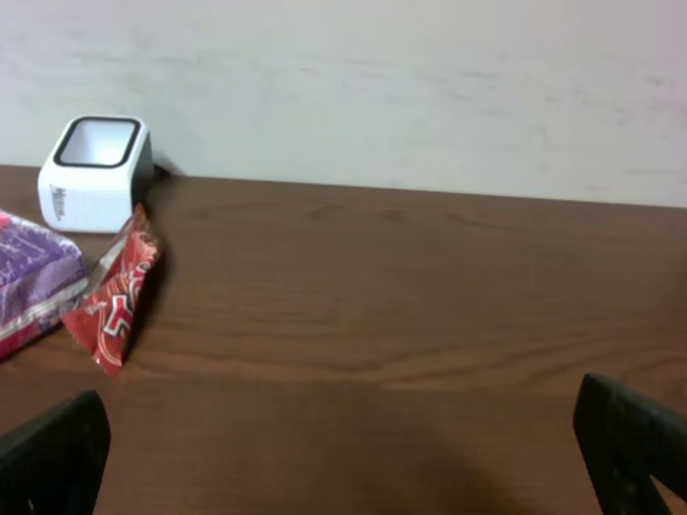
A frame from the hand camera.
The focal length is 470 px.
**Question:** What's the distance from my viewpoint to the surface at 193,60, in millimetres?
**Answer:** It's roughly 532 mm from the lens.

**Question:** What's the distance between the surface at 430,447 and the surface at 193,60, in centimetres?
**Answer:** Around 48.1 cm, point to point.

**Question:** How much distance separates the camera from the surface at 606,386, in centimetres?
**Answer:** The camera is 8.6 cm from the surface at 606,386.

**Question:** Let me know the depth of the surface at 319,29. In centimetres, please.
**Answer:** About 52.1 cm from the camera.

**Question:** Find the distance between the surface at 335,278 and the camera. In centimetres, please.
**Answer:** Roughly 43.1 cm.

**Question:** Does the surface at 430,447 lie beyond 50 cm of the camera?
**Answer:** no

